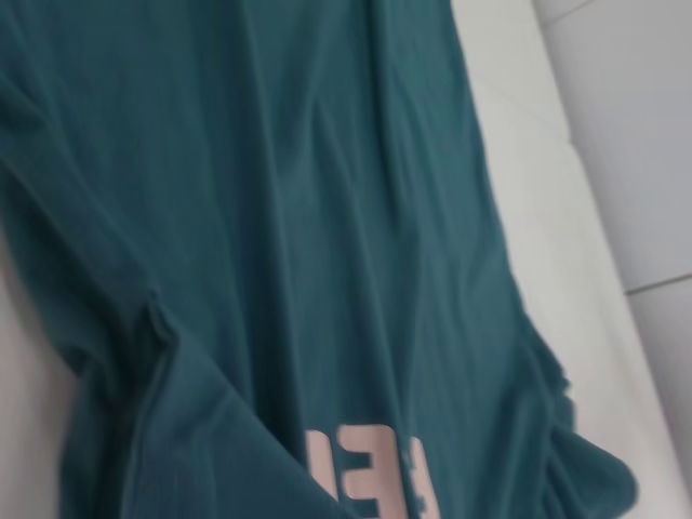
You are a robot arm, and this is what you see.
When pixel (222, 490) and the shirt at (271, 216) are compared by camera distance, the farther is the shirt at (271, 216).
